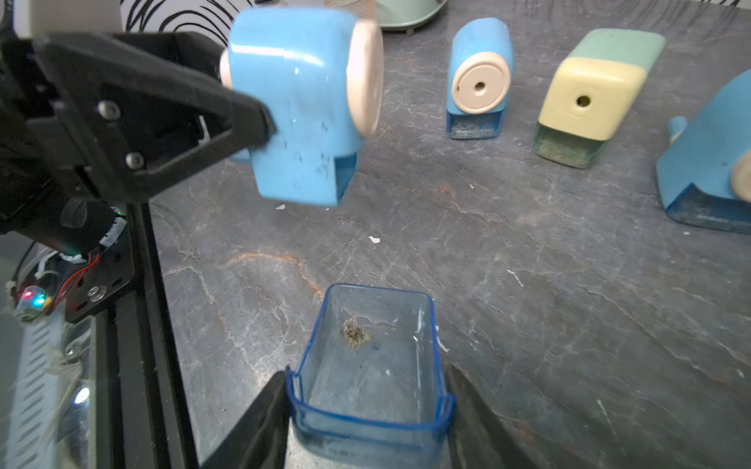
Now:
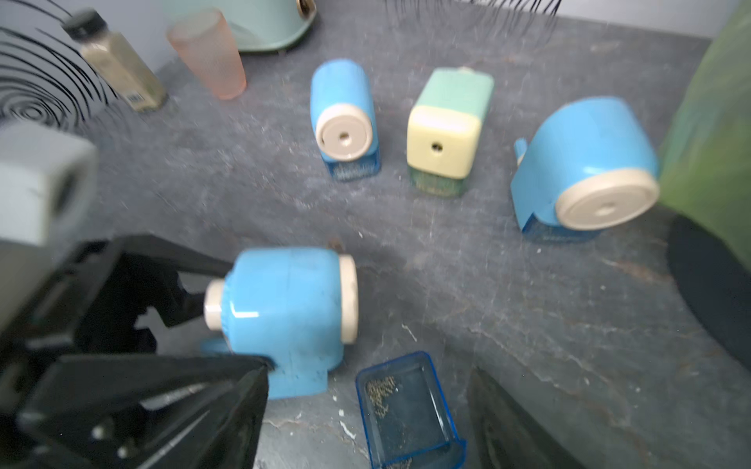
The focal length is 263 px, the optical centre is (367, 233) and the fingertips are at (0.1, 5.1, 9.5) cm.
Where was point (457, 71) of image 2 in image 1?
[620, 31]
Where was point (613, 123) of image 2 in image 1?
out of view
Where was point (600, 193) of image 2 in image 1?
out of view
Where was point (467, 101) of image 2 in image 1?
[631, 54]
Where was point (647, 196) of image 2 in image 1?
out of view
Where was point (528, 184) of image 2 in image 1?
[689, 154]
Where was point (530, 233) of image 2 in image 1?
[678, 212]
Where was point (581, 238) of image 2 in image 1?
[749, 227]
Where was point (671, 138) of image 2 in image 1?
out of view
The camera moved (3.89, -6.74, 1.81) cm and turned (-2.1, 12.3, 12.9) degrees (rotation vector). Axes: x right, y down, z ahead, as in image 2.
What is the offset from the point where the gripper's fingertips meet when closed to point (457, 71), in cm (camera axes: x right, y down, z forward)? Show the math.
Match in image 1: (620, 31)
Lens distortion: small
Without the rotation = (620, 31) rotated by (2.1, -12.3, -12.9) degrees = (491, 5)
Parallax in y = 5 - 71 = -66 px
Pixels from centre = 5 - 233 = -228 px
Depth = (focal length * move down - pixels from centre * move ahead) / parallax = (263 * (-6.74) - (-228) * 1.81) / (-66) = (-1772.62 - (-412.68)) / (-66) = -1359.94 / (-66) = 20.6 cm
Right of the camera ~ 7.0 cm
Down from the camera ~ -11.9 cm
Offset = (right, down, depth) - fingertips = (7.0, -11.9, 20.6) - (0.1, 5.1, 9.5) = (6.9, -17.0, 11.1) cm
Would closing now pinch that exact spot? no
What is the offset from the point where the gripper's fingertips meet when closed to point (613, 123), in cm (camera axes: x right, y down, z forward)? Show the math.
Match in image 1: out of view, so can't triangulate
Depth by eye ~ 15.8 cm
Right of the camera ~ 14.8 cm
Down from the camera ~ -6.2 cm
Offset = (right, down, depth) - fingertips = (14.8, -6.2, 15.8) - (0.1, 5.1, 9.5) = (14.7, -11.3, 6.3) cm
Would closing now pinch that exact spot? no
